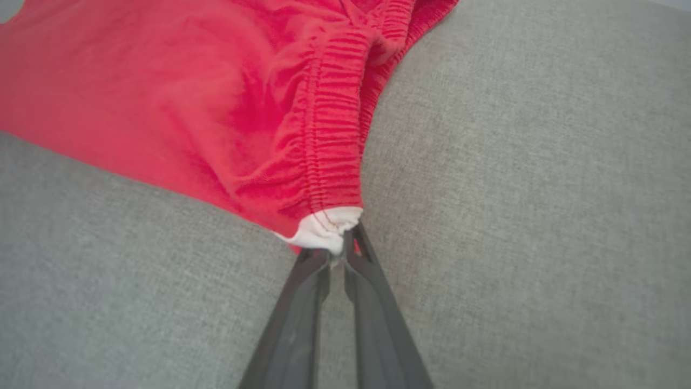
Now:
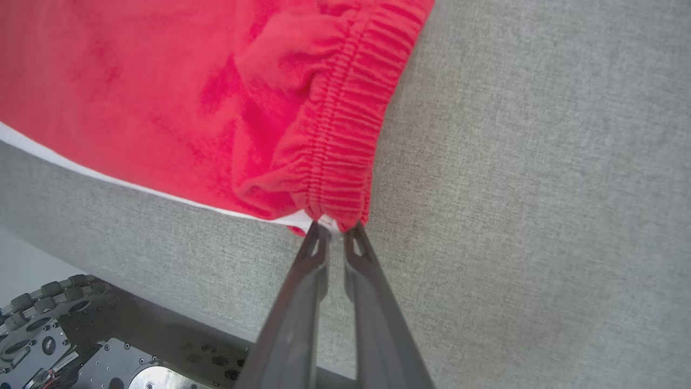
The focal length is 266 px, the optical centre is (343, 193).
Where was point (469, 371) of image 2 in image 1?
out of view
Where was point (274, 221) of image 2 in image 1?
moved
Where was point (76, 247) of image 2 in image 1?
out of view
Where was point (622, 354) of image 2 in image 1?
out of view
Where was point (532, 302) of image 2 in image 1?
out of view
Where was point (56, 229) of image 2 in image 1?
out of view
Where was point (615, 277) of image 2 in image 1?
out of view
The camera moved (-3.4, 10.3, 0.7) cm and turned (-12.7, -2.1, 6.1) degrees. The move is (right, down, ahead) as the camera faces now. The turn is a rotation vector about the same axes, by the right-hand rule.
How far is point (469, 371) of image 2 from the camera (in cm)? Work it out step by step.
In image 1: out of view, so can't triangulate
Depth ≈ 10.3 cm
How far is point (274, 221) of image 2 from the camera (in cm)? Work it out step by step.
In image 1: it moved, so can't triangulate
Depth ≈ 11.0 cm
